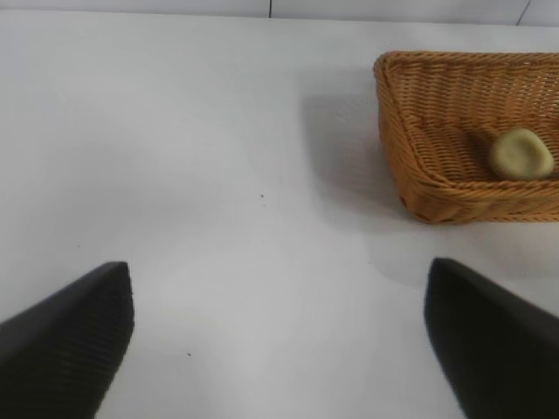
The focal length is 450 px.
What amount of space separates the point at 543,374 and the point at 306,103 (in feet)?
1.664

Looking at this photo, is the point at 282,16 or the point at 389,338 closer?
the point at 389,338

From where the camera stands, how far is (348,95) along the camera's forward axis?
577 millimetres

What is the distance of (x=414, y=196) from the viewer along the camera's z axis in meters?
0.414

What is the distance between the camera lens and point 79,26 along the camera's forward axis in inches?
24.22

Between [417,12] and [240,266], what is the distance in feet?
1.682

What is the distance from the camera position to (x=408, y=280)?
1.344ft

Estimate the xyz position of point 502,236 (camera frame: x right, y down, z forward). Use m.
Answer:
(0.216, 0.038, 0.450)

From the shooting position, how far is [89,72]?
558 millimetres

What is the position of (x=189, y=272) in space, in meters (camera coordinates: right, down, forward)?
(-0.084, 0.066, 0.398)

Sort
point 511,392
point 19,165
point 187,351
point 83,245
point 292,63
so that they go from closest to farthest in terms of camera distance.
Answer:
point 511,392
point 187,351
point 83,245
point 19,165
point 292,63

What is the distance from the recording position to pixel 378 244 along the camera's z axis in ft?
1.421

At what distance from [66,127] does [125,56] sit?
0.141 metres

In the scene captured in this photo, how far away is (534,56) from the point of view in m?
0.508

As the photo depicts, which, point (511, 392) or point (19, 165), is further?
point (19, 165)

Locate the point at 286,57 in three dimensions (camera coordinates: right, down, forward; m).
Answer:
(0.003, -0.192, 0.616)

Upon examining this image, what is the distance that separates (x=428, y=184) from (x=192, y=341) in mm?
230

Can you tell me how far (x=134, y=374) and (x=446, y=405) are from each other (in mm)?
236

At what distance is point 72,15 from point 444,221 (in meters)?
0.560

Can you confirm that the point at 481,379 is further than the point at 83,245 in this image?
No

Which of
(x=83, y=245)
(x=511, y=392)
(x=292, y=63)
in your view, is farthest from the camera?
(x=292, y=63)

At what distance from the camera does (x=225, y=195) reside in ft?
1.498

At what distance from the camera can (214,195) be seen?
0.455m
